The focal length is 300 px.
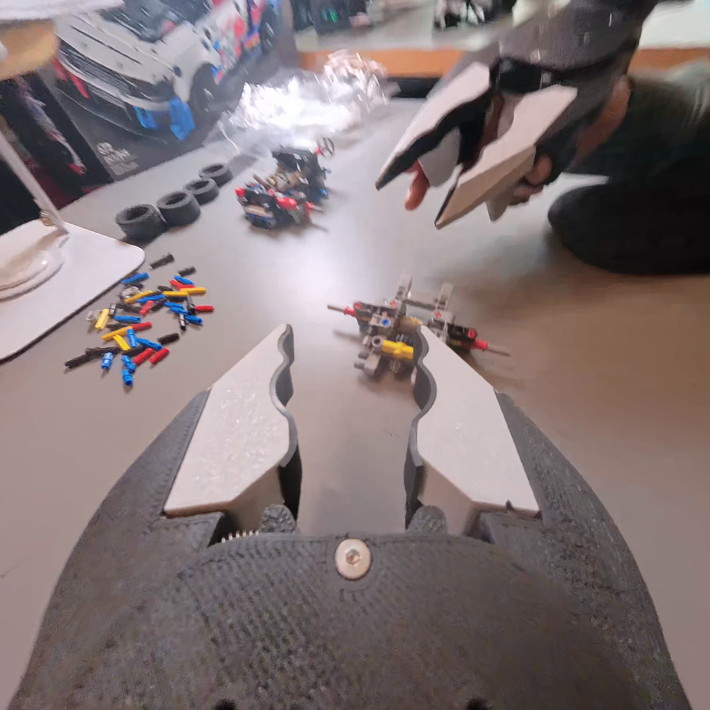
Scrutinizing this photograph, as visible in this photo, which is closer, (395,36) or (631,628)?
(631,628)

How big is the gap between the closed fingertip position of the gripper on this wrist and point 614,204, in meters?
0.294

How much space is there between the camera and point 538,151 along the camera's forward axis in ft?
0.572

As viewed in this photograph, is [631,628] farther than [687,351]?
No

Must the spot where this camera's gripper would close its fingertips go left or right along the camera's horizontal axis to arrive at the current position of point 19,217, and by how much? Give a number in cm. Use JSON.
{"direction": "left", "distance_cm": 125.2}

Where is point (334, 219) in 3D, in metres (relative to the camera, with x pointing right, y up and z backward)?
(-0.024, 0.153, -0.336)

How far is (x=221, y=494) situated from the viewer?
0.208ft

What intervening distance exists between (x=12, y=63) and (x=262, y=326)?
289mm

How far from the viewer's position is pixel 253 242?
323mm

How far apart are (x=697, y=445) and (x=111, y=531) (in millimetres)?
265

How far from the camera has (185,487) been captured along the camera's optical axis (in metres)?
0.065

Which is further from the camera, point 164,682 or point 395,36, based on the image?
point 395,36

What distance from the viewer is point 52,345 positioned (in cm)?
25.6

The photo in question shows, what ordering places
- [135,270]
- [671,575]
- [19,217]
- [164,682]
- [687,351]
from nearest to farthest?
[164,682] → [671,575] → [687,351] → [135,270] → [19,217]

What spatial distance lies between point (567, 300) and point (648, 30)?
22.21 inches

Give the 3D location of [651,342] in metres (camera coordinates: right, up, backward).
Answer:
(0.208, 0.009, -0.210)

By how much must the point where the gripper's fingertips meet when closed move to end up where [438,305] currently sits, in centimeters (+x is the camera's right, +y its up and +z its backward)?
(6.0, 2.2, -6.4)

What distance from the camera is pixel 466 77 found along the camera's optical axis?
204 millimetres

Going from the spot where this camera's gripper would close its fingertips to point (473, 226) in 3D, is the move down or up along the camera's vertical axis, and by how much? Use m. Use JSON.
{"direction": "up", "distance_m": 0.119}

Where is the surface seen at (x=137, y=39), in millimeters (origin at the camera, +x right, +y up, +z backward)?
(-282, 407, -385)

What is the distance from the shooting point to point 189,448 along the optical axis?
0.073 metres

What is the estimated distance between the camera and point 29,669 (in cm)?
12.4

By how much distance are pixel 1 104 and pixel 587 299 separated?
188.1cm

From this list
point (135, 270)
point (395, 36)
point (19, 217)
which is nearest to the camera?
point (135, 270)

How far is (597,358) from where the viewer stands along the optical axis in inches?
8.08

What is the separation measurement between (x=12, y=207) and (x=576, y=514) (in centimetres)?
178.4

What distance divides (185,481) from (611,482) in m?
0.204
